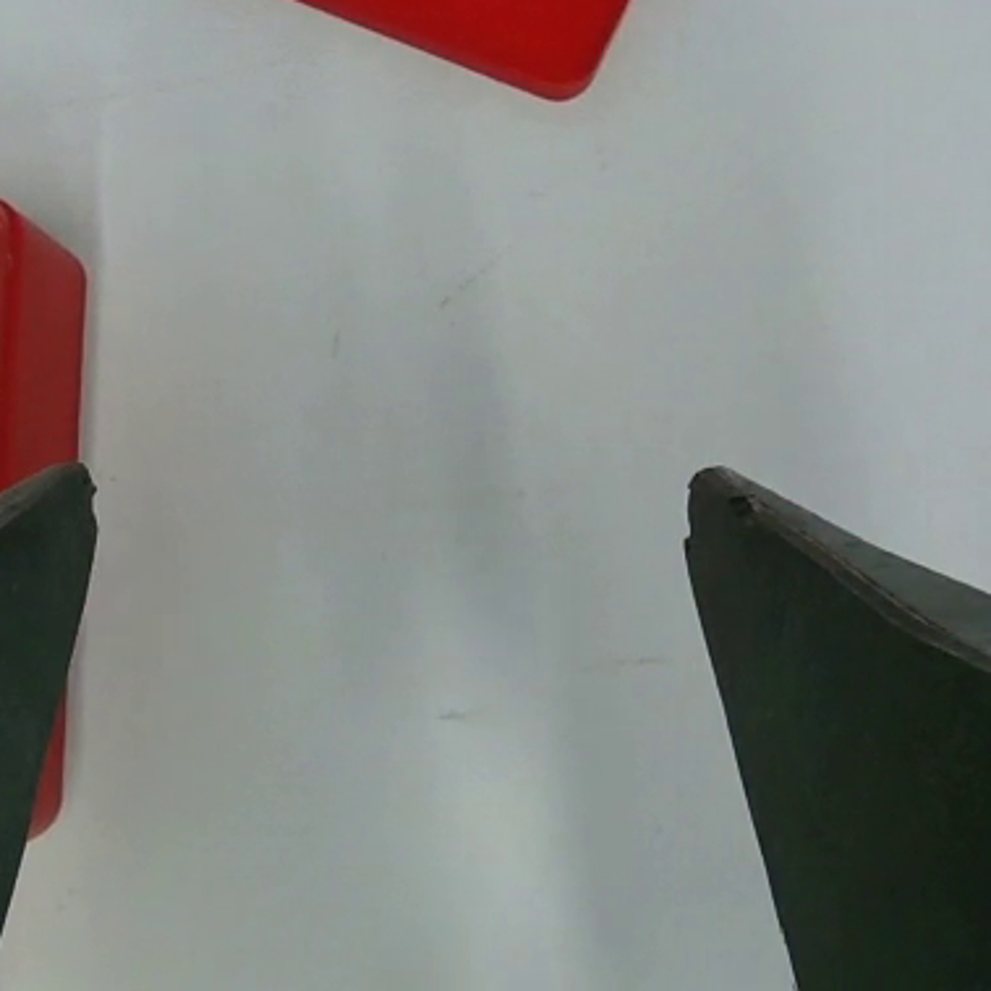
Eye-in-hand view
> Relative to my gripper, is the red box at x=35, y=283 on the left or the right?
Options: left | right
left
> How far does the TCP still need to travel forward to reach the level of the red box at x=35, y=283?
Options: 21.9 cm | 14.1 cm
14.1 cm
